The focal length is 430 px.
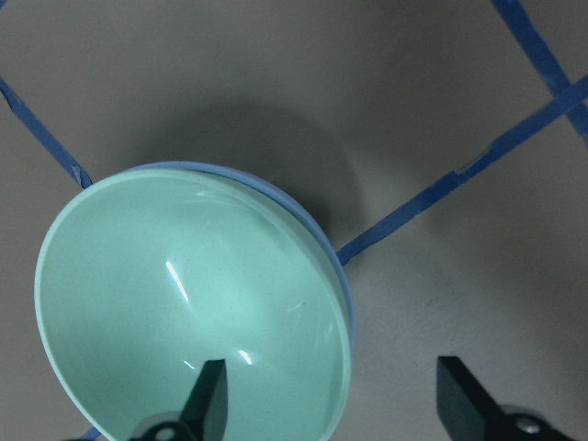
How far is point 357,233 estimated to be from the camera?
0.817 feet

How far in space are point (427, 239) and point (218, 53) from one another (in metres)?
0.155

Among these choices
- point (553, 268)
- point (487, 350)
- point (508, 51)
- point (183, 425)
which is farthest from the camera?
point (487, 350)

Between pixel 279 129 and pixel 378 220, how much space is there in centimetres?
7.6

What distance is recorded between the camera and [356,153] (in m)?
0.236

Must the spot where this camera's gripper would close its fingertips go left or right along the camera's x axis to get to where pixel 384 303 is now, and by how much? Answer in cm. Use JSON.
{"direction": "right", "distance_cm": 4.1}

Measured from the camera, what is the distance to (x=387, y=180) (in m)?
0.238

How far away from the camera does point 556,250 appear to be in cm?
23.6

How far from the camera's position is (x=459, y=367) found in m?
0.139

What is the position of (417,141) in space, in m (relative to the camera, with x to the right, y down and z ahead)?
(0.065, -0.044, 0.229)

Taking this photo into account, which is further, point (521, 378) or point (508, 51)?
point (521, 378)

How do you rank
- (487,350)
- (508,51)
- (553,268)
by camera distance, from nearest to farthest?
(508,51) < (553,268) < (487,350)

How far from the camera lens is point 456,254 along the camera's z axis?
24.4cm

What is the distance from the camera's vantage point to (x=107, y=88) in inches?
9.58

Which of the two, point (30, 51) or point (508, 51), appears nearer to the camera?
point (508, 51)

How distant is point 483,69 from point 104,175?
0.222 meters

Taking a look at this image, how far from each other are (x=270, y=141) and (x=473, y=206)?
0.118 meters

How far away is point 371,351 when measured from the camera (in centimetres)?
27.0

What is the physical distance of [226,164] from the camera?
0.811 feet

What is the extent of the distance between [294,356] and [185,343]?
0.070m

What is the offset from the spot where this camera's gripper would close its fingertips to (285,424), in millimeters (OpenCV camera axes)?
(-18, 43, 52)

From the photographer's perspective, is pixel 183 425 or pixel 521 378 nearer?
pixel 183 425

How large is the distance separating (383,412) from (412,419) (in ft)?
0.065

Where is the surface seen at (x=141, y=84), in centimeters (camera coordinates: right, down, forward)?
(-8.8, -7.8, 24.0)

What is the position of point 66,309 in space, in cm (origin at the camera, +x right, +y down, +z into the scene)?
(-11.6, 4.4, 21.5)

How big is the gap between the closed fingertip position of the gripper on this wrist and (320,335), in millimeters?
64

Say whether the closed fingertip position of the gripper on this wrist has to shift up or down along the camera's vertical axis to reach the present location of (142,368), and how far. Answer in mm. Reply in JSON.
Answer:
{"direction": "down", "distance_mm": 26}
